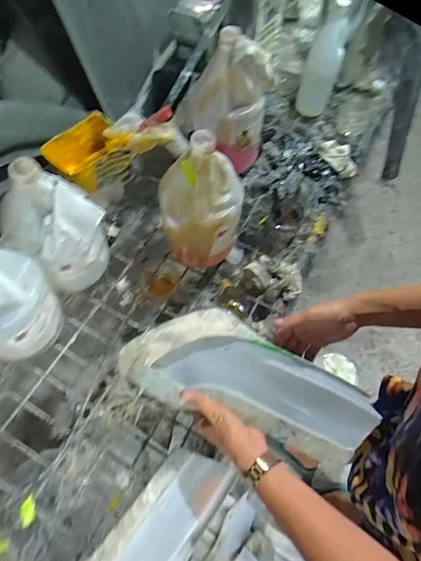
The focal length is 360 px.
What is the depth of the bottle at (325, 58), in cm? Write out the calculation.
Opposite edges: (341, 14), (306, 117)
Physical span ≈ 28.1 cm
Apparent span = √((341 − 306)² + (117 − 14)²) = 109 px
Distance from the camera = focal length × physical span / apparent span = 360 × 28.1 / 109 = 92.8 cm
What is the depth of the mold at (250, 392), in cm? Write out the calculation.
Opposite edges: (136, 337), (376, 426)
Physical span ≈ 37.0 cm
Apparent span = √((376 − 136)² + (426 − 337)²) = 256 px
Distance from the camera = focal length × physical span / apparent span = 360 × 37.0 / 256 = 52.0 cm
